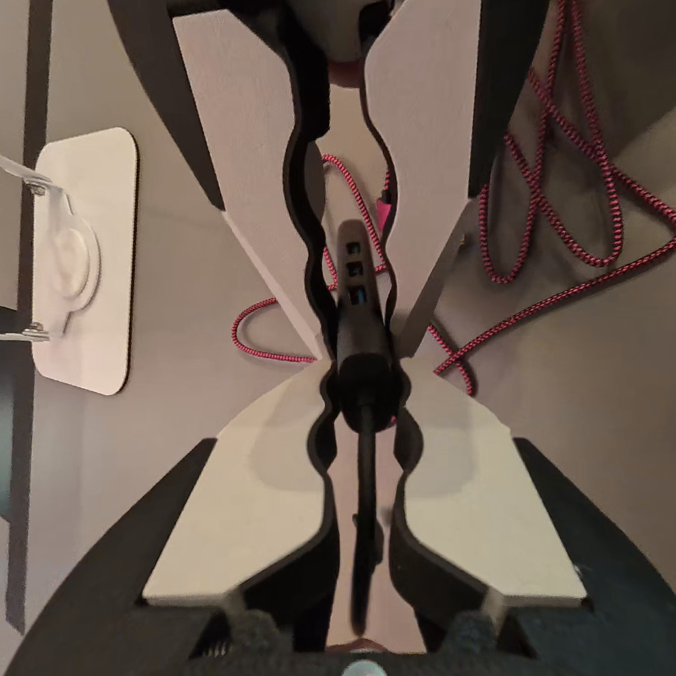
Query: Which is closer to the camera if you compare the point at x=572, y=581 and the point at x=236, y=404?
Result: point at x=572, y=581
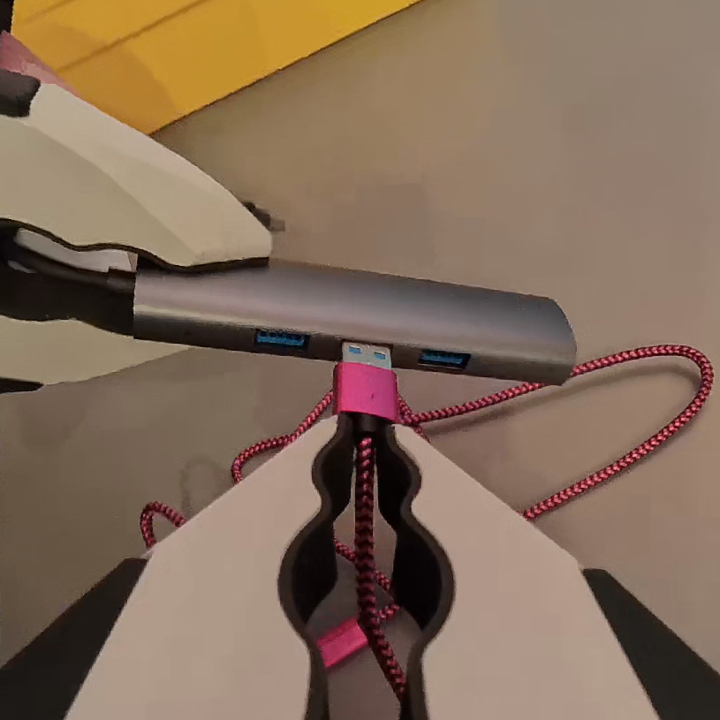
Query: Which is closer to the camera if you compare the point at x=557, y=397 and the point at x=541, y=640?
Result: point at x=541, y=640
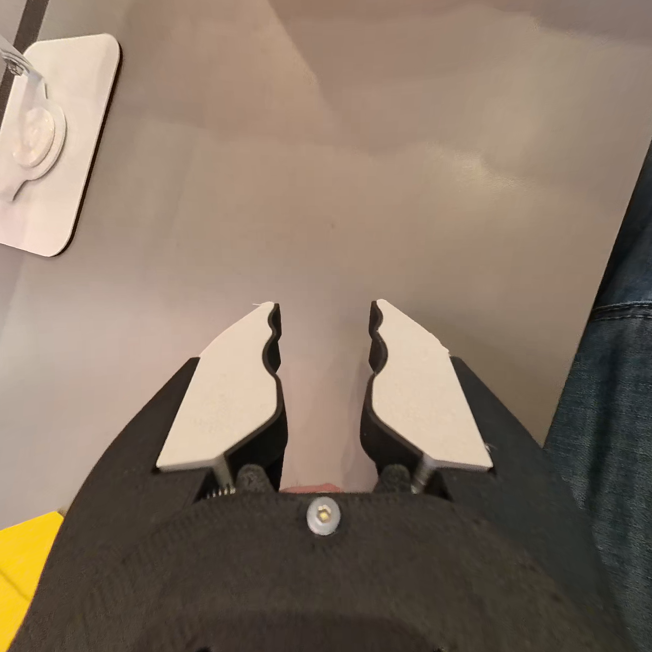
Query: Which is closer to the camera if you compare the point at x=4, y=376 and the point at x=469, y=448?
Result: point at x=469, y=448
